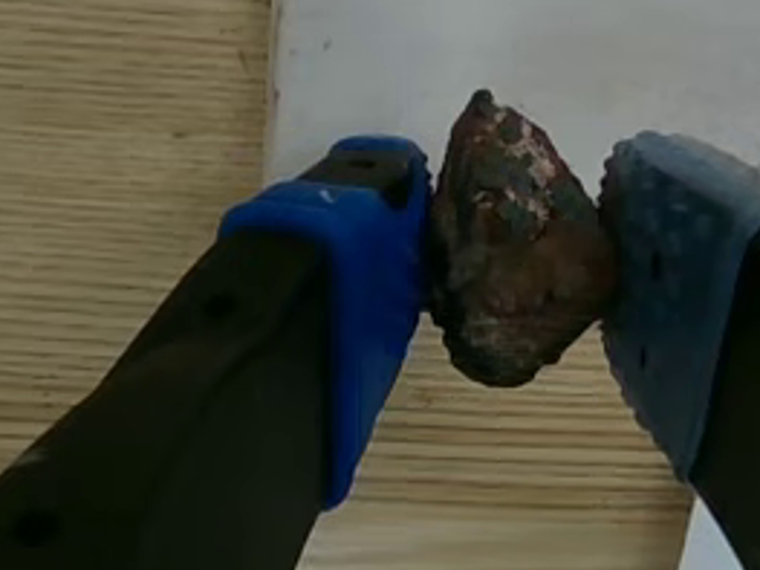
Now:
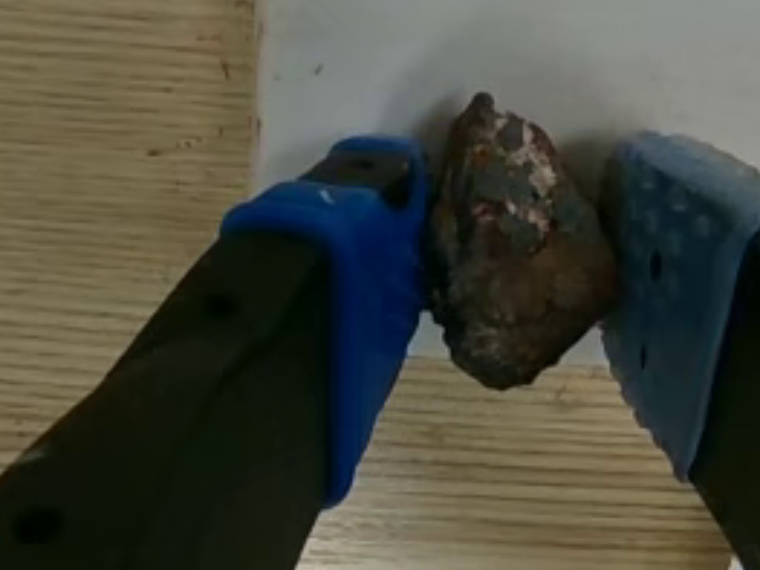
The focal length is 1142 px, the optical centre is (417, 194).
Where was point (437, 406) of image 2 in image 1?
[429, 370]
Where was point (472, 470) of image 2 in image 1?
[458, 432]
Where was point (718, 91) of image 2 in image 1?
[663, 63]
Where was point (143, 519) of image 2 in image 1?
on the gripper
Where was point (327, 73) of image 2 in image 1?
[335, 51]
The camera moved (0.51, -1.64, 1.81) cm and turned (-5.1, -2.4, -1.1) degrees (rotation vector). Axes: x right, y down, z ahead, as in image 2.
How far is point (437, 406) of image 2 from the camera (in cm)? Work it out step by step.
Same point in image 1: (429, 370)
Lens distortion: small
Corrected for the turn = (429, 370) rotated by (5.1, 2.4, 1.1) degrees = (474, 268)
Disparity in y = 268 - 406 = -138 px
Pixels from centre = 268 - 194 = 74 px
Depth = (focal length * move down - pixels from centre * move ahead) / disparity = (1142 * (-1.64) - 74 * 1.81) / (-138) = (-1872.88 - 133.94) / (-138) = -2006.82 / (-138) = 14.5 cm
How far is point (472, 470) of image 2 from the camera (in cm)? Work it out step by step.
Same point in image 1: (458, 432)
Lens distortion: small
Corrected for the turn = (458, 432) rotated by (5.1, 2.4, 1.1) degrees = (502, 329)
Disparity in y = 329 - 470 = -141 px
Pixels from centre = 329 - 194 = 135 px
Depth = (focal length * move down - pixels from centre * move ahead) / disparity = (1142 * (-1.64) - 135 * 1.81) / (-141) = (-1872.88 - 244.35) / (-141) = -2117.23 / (-141) = 15.0 cm
